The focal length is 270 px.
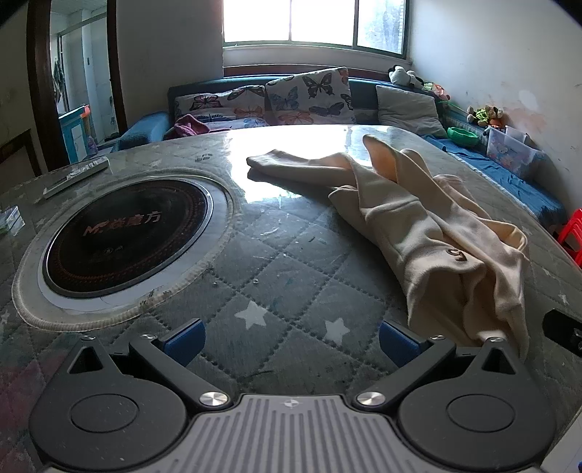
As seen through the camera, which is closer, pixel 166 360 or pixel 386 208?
pixel 166 360

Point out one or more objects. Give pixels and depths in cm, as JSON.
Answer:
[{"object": "round cooktop", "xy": [123, 233], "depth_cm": 25.5}, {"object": "quilted table", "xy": [276, 276], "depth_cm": 20.5}]

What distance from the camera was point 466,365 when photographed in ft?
0.249

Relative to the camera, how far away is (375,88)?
66.52 inches

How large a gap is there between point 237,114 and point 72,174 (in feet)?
4.417

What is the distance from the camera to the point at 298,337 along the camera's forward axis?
0.166 meters

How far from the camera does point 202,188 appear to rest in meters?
0.325

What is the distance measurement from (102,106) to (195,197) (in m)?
3.739

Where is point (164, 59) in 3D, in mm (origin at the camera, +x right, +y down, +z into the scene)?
(-848, -1312, 1281)

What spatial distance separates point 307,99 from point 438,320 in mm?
1768

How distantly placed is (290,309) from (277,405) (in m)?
0.122

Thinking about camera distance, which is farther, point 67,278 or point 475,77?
point 475,77

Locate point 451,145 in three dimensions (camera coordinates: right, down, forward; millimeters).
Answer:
(1129, -785, 1541)

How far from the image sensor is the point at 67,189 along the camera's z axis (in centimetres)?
35.5

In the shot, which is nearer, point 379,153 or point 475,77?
point 379,153

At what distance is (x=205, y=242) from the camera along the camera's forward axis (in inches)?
9.37

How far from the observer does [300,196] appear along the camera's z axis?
0.300 m

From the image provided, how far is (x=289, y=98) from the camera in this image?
154.2cm
